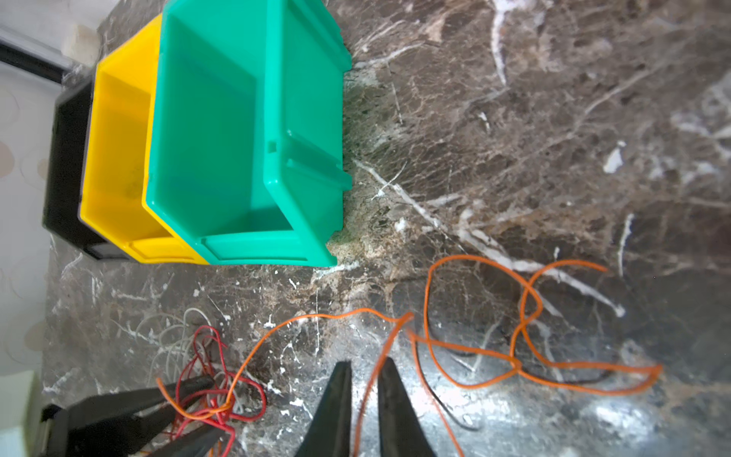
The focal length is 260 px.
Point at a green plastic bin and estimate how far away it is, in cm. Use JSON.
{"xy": [249, 181], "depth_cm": 23.8}
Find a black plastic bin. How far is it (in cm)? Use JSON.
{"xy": [62, 222], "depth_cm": 29.4}
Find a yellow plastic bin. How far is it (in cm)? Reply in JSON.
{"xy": [112, 211], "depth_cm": 24.2}
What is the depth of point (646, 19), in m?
0.124
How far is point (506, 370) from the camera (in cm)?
14.0
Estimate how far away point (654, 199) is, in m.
0.118
